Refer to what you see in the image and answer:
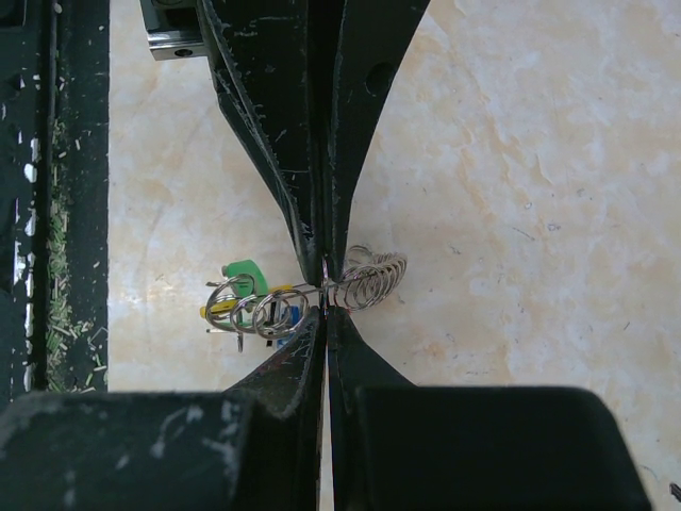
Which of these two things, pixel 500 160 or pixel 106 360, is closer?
pixel 106 360

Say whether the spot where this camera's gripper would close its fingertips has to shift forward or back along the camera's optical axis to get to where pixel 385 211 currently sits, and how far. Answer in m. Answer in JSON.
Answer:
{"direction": "forward", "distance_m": 0.142}

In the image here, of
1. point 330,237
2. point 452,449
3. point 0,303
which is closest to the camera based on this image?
point 452,449

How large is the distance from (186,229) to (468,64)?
24.1 cm

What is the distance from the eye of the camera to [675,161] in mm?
334

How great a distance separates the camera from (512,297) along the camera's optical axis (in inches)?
11.66

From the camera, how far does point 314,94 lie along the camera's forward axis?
0.106m

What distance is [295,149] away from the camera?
0.112 m

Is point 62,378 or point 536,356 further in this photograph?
point 536,356

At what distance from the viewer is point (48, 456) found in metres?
0.030

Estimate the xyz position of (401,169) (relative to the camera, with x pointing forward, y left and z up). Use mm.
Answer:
(297, -44, 63)

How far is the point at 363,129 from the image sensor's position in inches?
4.43

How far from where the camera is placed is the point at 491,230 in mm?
301

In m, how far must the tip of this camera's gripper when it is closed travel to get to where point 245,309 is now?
0.036

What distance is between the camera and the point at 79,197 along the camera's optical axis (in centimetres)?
27.6

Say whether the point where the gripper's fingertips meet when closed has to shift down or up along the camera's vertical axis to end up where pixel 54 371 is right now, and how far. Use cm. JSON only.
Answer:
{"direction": "down", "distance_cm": 5.0}

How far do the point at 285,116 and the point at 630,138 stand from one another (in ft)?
1.117

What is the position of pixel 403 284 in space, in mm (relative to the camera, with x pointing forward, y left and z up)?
(285, -43, -18)

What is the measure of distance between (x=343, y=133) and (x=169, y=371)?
0.206 m

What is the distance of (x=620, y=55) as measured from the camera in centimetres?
34.0

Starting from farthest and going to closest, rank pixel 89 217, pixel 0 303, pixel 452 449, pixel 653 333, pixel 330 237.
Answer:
1. pixel 653 333
2. pixel 89 217
3. pixel 0 303
4. pixel 330 237
5. pixel 452 449

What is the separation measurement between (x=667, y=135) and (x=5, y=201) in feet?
1.588

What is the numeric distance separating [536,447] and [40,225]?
0.308m

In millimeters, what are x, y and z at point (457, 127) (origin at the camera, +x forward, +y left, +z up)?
(308, -86, 98)

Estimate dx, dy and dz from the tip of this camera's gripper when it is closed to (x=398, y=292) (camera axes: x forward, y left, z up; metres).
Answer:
(0.135, -0.043, -0.002)
